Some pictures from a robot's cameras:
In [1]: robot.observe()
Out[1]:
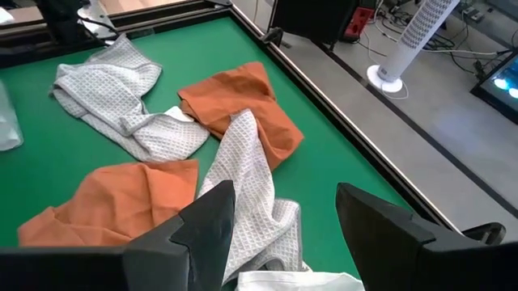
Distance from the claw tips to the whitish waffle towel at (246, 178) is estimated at 30.6 centimetres.
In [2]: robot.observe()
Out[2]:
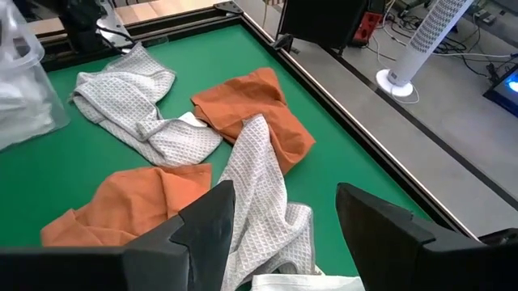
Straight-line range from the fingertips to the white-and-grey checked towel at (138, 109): 44.1 centimetres.
